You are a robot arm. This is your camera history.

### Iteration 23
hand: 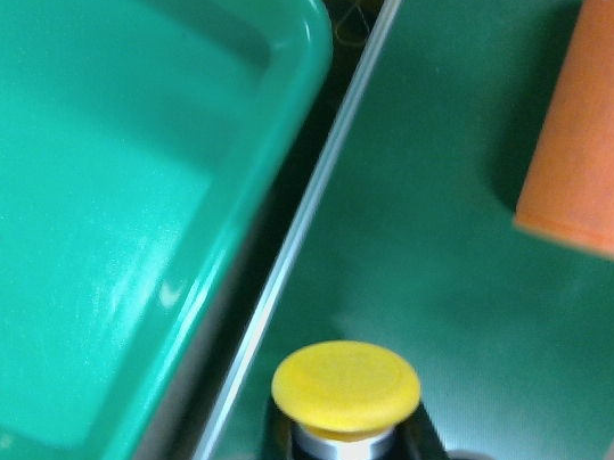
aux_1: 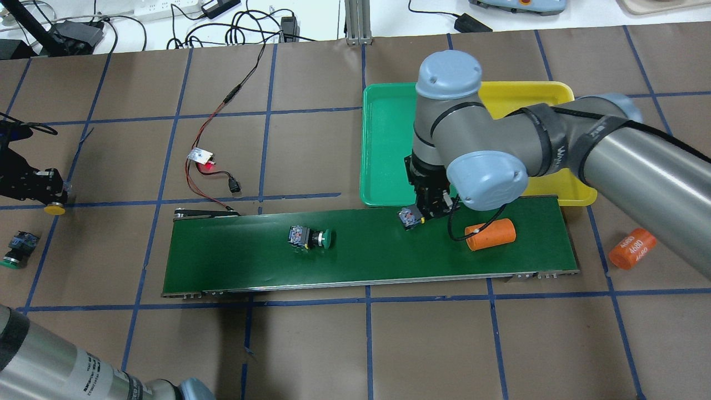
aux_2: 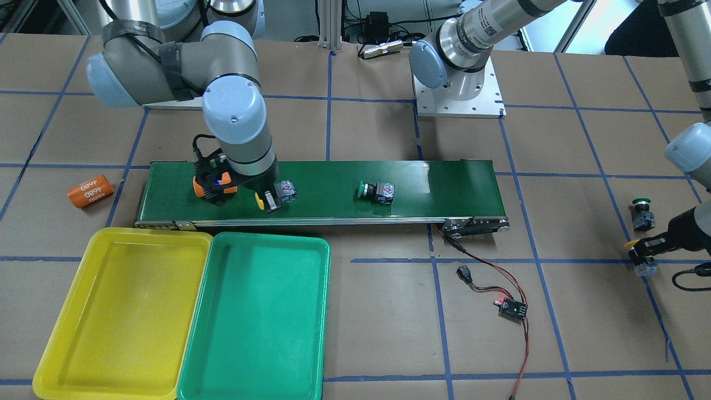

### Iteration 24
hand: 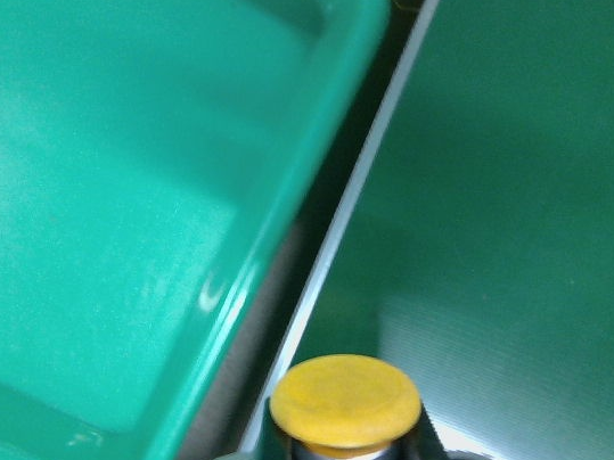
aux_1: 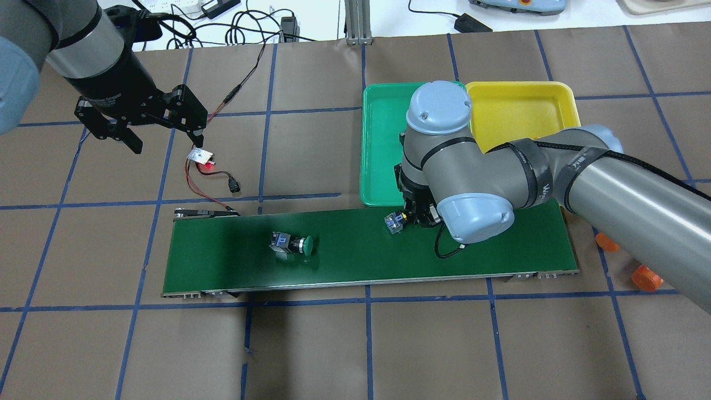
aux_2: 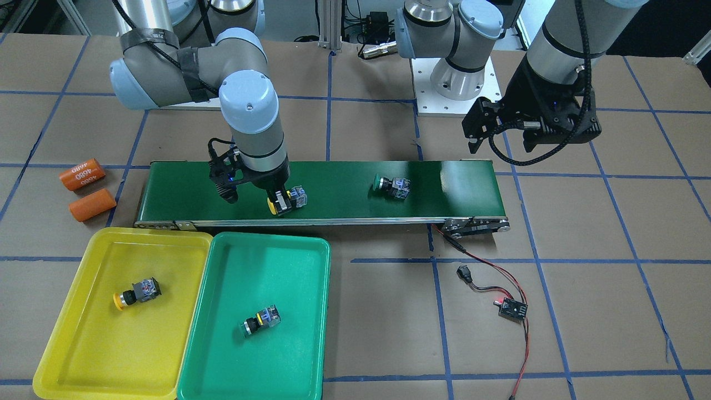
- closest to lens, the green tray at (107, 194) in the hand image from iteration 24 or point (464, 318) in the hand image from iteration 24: point (464, 318) in the hand image from iteration 24
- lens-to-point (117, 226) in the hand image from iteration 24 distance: 22.6 cm
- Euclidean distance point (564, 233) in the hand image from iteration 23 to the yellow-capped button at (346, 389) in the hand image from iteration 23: 8.3 cm
